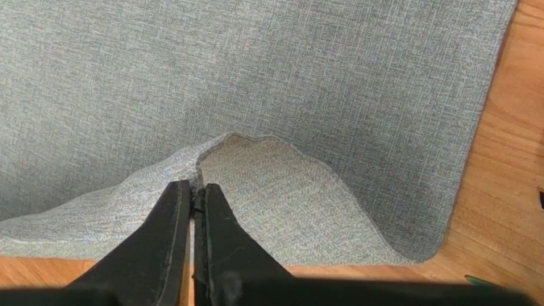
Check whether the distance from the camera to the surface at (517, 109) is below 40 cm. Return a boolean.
true

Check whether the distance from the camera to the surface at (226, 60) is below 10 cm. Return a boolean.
false

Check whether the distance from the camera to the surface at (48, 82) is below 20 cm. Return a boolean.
false

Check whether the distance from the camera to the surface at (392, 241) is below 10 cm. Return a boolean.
false

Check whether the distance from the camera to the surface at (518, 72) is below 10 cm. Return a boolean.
false

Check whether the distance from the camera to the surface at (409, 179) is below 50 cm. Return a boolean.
true

